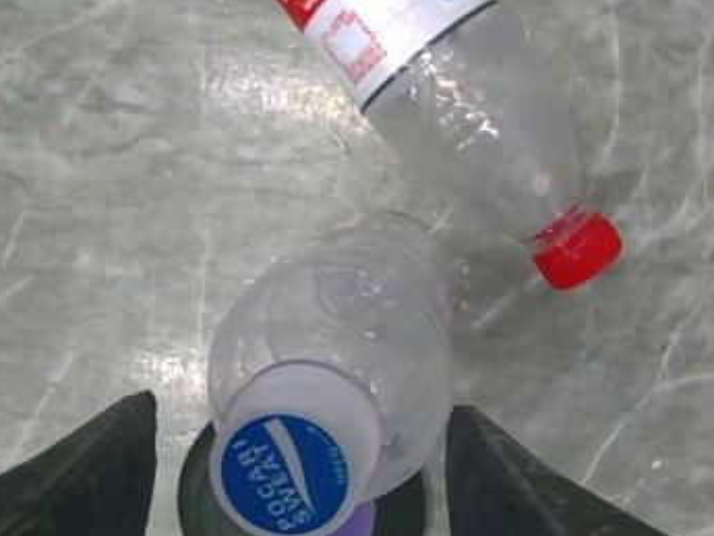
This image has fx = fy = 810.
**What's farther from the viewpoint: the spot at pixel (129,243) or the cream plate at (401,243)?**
Not in this picture

